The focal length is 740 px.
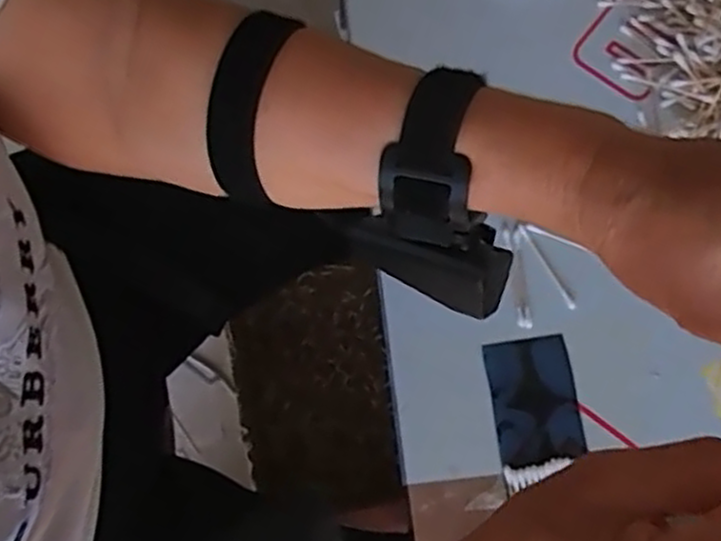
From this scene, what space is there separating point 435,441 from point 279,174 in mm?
265

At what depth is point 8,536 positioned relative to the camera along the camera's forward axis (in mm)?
236

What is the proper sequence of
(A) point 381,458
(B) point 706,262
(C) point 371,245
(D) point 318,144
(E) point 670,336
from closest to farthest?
(B) point 706,262, (D) point 318,144, (C) point 371,245, (E) point 670,336, (A) point 381,458

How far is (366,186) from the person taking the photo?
0.29m

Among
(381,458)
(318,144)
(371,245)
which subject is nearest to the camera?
(318,144)

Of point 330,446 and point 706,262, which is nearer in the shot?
point 706,262

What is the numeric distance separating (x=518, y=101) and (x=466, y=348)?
0.27 m

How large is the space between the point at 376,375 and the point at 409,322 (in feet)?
1.40

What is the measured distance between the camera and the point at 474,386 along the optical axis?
51.3cm

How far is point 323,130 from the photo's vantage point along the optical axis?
0.923 ft

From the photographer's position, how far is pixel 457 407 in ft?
1.67

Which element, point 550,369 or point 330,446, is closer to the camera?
point 550,369

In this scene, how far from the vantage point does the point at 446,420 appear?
1.655ft

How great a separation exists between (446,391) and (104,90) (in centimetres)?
31.3

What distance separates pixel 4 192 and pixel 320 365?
27.31 inches

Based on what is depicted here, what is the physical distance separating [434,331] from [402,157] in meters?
0.26

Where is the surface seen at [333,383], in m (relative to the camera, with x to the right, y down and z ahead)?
(-0.034, 0.144, 0.939)

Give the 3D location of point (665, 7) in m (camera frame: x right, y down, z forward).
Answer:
(0.243, -0.210, 0.582)

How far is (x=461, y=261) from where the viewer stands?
0.31m

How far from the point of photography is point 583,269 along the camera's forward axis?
0.53 metres

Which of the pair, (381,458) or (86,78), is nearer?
(86,78)

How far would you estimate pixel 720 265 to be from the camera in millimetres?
222

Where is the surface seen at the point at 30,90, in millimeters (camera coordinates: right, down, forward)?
(-125, -69, 283)
